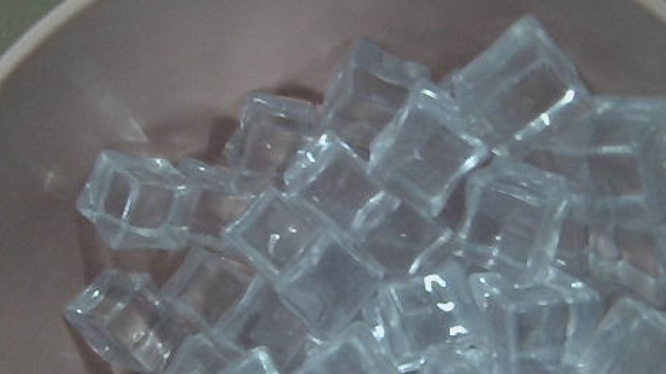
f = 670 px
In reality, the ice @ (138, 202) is 1.1in wide.
